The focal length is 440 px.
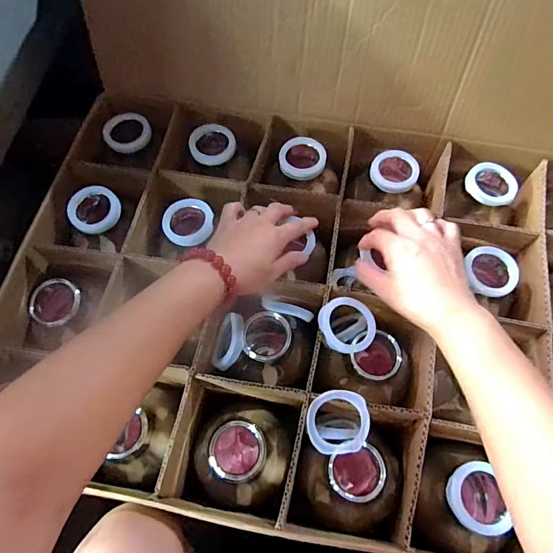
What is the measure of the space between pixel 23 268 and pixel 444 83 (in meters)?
0.51

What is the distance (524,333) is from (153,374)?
1.267 feet

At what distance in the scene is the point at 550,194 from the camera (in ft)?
1.73

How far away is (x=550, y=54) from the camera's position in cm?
46.3

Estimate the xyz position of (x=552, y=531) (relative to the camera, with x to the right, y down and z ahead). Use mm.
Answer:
(170, 157, 271)

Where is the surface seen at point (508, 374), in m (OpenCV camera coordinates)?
(0.167, 0.070, 0.317)

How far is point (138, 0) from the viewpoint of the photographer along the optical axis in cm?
48.4

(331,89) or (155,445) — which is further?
(331,89)

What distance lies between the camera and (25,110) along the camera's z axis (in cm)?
59.0

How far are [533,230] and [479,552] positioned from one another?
0.34 m

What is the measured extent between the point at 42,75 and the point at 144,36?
8.29 inches

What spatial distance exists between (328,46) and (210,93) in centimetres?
15.4

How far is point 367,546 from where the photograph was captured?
1.217 feet

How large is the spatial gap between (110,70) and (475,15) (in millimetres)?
414

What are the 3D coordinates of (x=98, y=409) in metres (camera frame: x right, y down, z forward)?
(-0.111, 0.083, 0.275)

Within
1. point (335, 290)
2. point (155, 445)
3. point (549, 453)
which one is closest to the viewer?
point (549, 453)

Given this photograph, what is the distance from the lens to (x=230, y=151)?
538mm

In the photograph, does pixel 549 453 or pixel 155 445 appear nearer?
pixel 549 453

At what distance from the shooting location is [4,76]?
0.55 metres

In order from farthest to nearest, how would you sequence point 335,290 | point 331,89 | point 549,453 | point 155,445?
point 331,89 > point 335,290 > point 155,445 > point 549,453

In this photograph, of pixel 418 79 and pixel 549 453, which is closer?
pixel 549 453

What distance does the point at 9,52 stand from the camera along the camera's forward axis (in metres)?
0.55

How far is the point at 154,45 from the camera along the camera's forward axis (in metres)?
0.52
